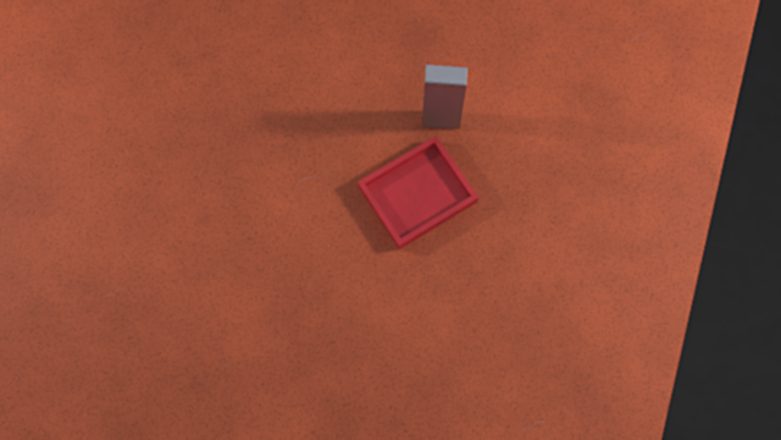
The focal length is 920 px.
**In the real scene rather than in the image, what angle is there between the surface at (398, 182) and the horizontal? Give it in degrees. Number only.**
0

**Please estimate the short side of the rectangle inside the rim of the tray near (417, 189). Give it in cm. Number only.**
5.2

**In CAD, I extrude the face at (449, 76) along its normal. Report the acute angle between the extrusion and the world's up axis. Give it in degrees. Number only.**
1

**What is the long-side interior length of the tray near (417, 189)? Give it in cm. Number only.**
6.3

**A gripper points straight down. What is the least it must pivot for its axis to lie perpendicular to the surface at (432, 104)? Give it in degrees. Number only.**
90

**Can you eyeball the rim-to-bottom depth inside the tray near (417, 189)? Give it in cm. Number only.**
0.8

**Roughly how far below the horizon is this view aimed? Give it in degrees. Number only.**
73

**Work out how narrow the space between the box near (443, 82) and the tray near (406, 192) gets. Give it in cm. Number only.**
1.2

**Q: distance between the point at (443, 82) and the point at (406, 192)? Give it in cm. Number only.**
9.8

